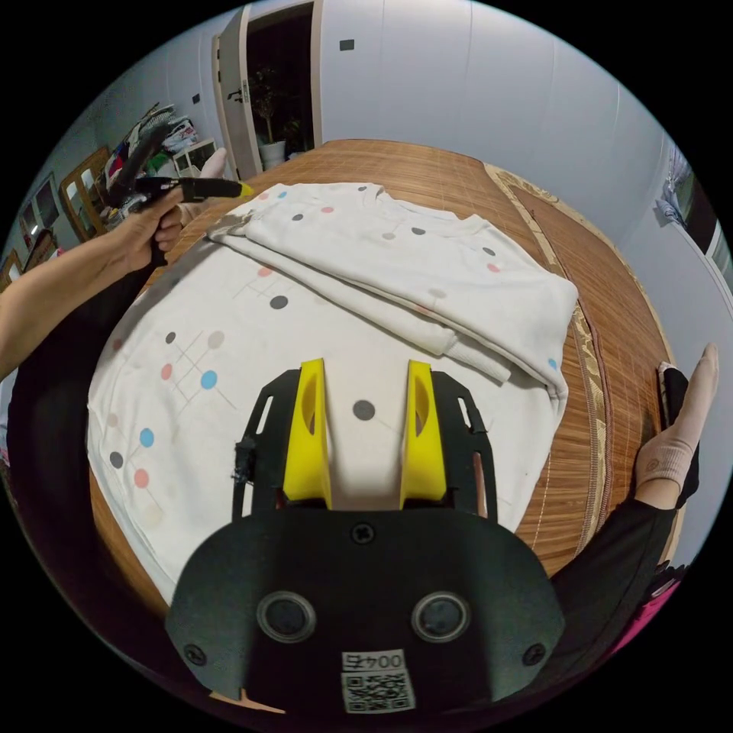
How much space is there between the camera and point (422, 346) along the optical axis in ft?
0.61

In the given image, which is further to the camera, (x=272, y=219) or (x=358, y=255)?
(x=272, y=219)

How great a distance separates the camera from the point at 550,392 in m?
0.16

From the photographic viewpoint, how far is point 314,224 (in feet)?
0.86

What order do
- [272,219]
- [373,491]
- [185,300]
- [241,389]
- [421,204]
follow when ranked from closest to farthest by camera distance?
[373,491] < [241,389] < [185,300] < [272,219] < [421,204]

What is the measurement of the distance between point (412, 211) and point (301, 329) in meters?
0.31

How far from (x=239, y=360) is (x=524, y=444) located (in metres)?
0.27

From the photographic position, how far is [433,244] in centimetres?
25.0

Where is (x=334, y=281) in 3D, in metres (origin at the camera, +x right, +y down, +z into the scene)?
(-0.037, -0.099, 0.218)

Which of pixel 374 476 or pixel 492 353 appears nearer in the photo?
pixel 374 476

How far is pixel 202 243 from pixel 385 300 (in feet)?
1.17

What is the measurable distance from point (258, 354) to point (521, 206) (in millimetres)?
783

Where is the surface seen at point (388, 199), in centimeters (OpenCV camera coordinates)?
(3.8, -33.4, 33.4)

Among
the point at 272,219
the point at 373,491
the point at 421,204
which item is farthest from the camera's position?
the point at 421,204

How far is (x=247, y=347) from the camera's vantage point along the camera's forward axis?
18.6cm

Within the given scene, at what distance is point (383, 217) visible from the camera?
0.979ft

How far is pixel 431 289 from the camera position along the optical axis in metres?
0.19

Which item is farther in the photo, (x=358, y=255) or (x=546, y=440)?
(x=358, y=255)

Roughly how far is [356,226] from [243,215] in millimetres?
212

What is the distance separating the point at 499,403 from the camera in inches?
6.65

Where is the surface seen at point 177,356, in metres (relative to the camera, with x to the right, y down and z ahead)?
(-0.211, -0.018, 0.179)

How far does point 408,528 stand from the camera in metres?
0.05

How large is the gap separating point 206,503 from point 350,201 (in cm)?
47.9
